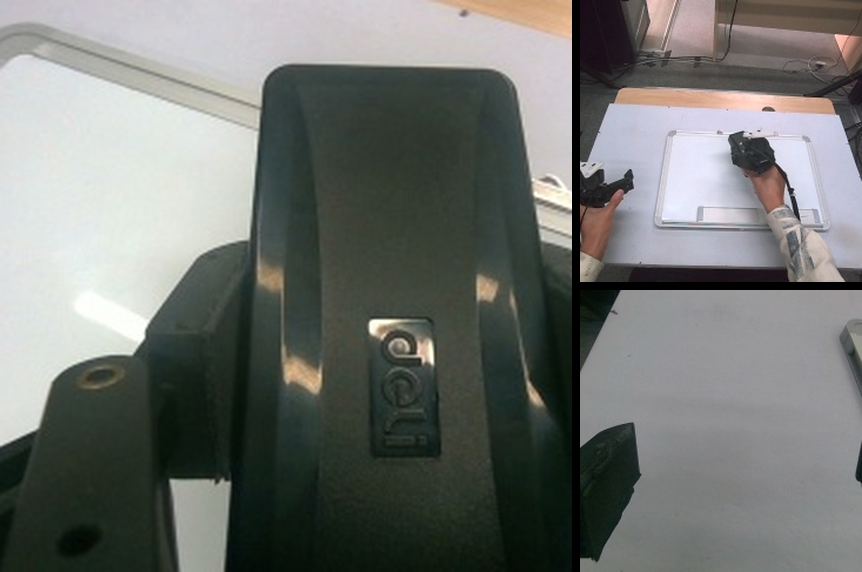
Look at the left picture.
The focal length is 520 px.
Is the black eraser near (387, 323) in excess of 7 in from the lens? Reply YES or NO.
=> NO
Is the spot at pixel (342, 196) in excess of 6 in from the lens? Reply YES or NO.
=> NO
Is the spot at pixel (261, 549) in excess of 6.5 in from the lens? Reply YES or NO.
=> NO
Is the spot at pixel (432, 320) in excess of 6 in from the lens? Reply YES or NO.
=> NO
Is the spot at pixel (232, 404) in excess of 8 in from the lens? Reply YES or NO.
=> NO
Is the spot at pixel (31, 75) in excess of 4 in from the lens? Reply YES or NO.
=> YES
